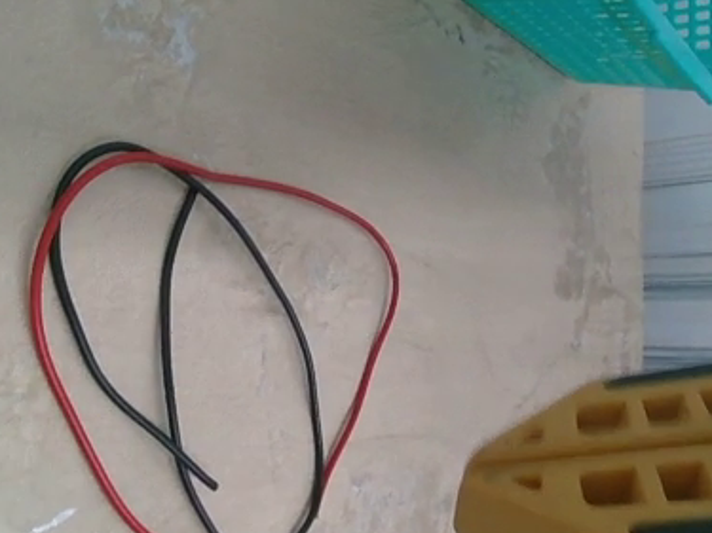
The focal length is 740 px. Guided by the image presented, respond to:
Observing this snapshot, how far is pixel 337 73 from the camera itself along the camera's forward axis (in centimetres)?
34.2

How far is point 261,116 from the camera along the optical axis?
0.986 feet

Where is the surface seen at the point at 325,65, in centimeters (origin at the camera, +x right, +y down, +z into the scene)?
(-1.4, -8.9, 33.6)

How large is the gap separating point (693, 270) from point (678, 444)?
2.228ft

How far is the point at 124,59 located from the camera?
0.25m

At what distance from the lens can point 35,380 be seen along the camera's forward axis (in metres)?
0.21

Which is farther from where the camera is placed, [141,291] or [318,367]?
[318,367]

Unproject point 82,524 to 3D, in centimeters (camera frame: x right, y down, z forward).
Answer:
(-8.6, 8.2, 22.5)

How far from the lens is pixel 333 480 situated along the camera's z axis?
12.89 inches

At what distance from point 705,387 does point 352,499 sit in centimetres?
21.8

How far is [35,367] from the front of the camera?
21.5 cm

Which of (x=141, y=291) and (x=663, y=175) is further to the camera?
(x=663, y=175)

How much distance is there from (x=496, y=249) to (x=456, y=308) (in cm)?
6.3

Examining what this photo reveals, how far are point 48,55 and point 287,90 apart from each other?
0.365ft

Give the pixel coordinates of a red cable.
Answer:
(38,321)

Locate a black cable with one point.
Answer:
(164, 321)

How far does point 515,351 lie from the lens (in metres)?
0.48

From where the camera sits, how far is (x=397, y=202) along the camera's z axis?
14.90 inches

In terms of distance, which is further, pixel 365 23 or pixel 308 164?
pixel 365 23
